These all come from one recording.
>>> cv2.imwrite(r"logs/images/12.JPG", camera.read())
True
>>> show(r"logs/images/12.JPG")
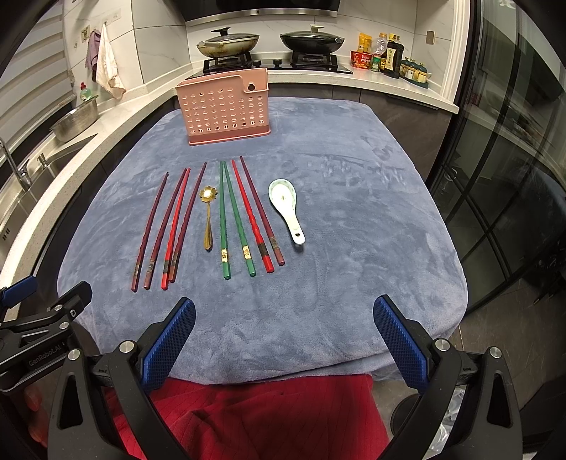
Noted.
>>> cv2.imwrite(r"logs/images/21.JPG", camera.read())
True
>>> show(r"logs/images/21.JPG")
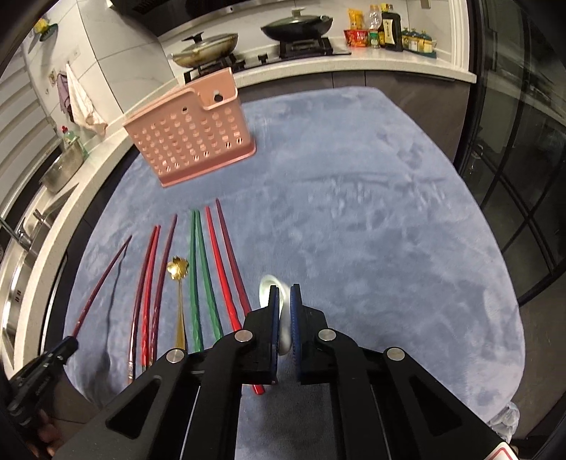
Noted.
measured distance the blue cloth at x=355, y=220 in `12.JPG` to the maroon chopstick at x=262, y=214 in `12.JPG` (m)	0.130
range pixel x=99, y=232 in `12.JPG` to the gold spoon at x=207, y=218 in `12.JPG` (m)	0.224
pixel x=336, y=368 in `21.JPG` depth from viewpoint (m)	0.061
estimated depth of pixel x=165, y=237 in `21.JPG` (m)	0.281
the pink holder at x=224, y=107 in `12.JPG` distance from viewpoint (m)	0.386
